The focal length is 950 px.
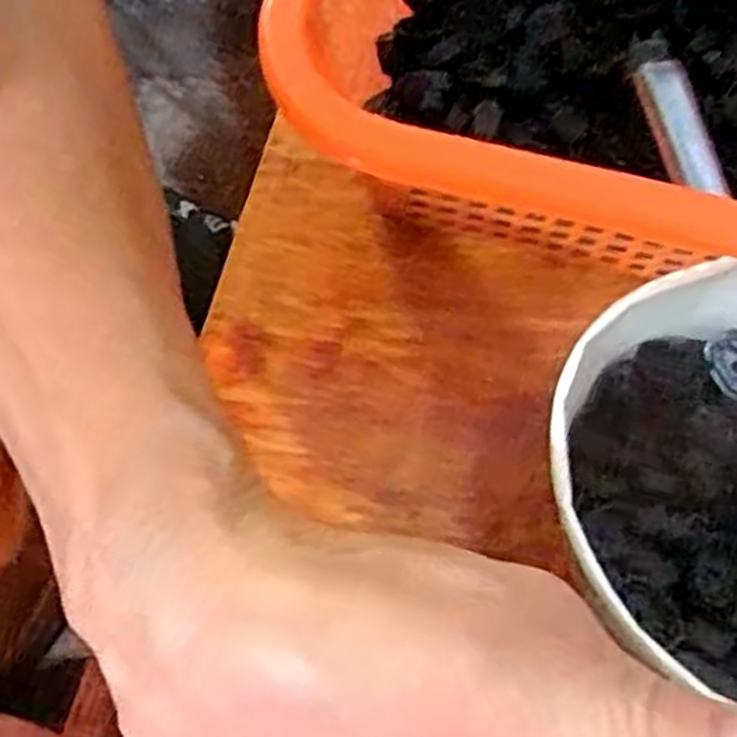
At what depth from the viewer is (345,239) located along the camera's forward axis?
0.346 meters

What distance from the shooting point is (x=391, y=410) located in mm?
322

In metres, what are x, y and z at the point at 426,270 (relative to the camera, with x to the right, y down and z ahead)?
(0.021, -0.036, 0.342)

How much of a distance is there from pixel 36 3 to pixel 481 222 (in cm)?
15.2

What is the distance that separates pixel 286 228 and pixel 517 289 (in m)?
0.087

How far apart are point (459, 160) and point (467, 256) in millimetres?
89

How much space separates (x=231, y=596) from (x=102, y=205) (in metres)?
0.101

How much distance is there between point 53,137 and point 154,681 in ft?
0.421

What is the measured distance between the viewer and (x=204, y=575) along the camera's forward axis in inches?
6.77

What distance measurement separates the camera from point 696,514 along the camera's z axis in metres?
0.288

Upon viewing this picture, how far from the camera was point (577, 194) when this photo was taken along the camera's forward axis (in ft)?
0.819

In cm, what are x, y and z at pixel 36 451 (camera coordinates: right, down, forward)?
(-7.2, 1.8, 20.5)

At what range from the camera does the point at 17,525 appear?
328 mm

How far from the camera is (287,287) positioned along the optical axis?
13.39 inches

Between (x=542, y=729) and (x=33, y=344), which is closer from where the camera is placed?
(x=542, y=729)

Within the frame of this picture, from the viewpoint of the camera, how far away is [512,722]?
0.522 feet

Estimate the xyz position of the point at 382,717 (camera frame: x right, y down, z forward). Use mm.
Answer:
(2, 59, 161)

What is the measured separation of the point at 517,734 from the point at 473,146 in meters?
0.152

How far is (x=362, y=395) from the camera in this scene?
0.325 meters
